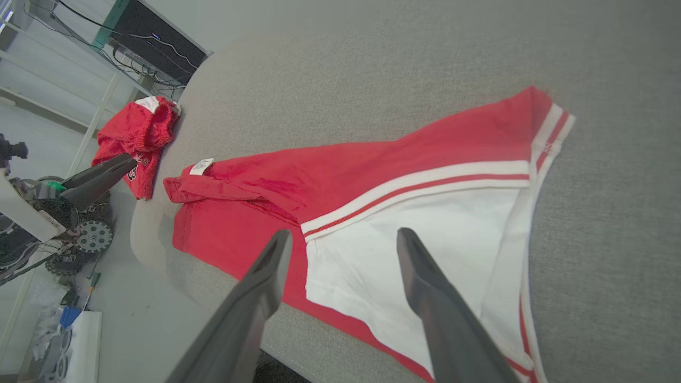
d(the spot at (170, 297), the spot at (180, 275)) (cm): 83.4
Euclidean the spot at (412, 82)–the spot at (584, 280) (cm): 18.0
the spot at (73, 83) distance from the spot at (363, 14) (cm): 253.6
